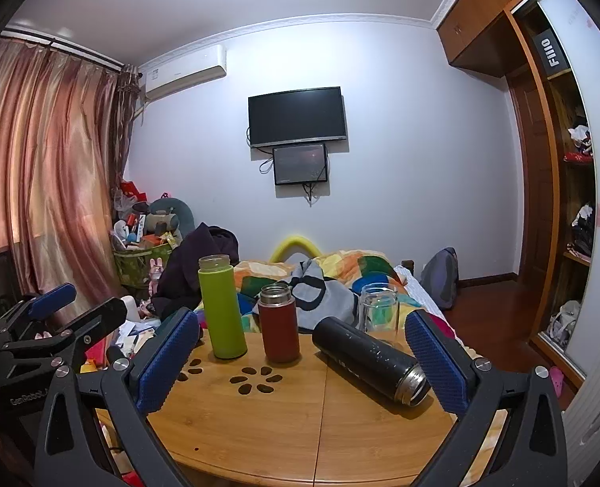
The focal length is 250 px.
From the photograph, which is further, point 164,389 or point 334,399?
point 334,399

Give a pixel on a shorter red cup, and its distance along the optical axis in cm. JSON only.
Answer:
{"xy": [278, 323], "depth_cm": 37.1}

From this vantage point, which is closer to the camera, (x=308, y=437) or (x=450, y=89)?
(x=308, y=437)

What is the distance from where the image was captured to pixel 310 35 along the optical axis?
159.0 cm

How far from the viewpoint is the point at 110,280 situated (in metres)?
1.614

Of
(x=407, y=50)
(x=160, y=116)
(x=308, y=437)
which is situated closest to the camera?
(x=308, y=437)

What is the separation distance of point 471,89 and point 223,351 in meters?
2.612

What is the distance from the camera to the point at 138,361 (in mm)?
68

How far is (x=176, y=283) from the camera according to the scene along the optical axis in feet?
3.520

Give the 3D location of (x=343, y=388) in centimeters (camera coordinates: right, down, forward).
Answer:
(6.2, 20.8, 30.4)

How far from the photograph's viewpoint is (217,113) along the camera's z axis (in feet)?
6.001

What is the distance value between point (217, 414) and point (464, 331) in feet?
5.397

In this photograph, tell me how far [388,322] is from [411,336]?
283mm

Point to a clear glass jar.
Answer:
[379,311]

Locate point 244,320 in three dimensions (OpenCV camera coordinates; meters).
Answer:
(-0.170, 0.235, 0.714)

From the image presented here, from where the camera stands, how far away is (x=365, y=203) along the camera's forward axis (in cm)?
185.4

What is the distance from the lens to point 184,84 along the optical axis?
1.773 metres

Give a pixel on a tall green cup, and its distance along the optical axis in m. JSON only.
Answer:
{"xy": [222, 307], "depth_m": 0.387}

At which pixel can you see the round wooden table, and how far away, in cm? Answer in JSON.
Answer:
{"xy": [289, 424], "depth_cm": 24.0}

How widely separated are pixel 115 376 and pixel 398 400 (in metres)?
0.298

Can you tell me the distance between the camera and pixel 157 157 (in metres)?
1.960

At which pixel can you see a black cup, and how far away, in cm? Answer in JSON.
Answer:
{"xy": [371, 361], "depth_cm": 28.8}

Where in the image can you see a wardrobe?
(560, 178)
